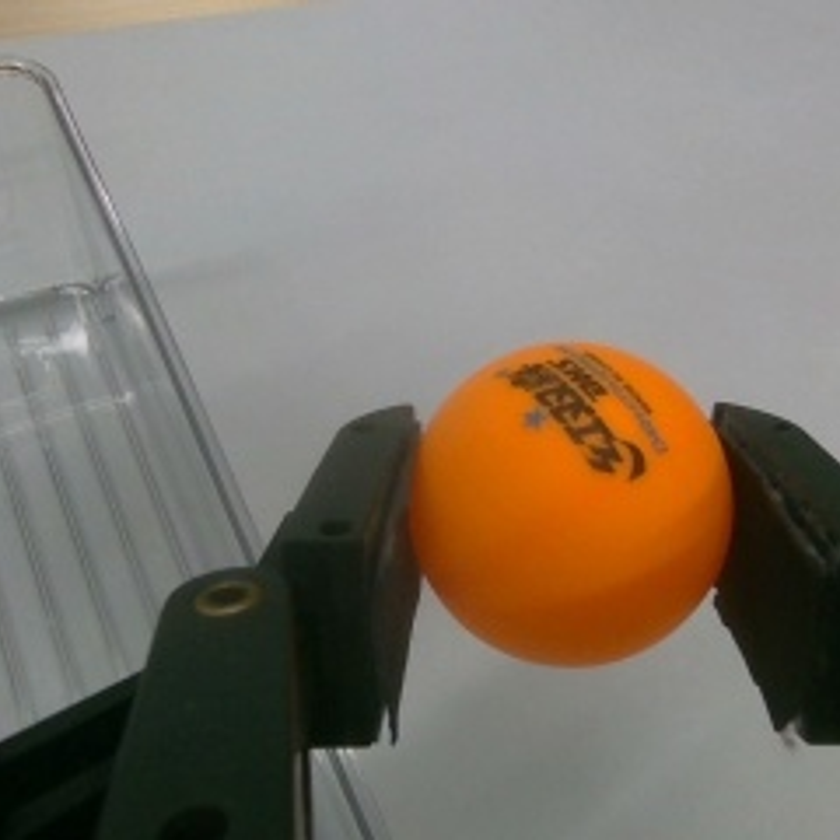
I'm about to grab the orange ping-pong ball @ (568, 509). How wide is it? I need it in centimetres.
Roughly 3.3 cm.

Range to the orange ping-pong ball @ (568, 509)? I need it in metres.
Roughly 0.069 m.

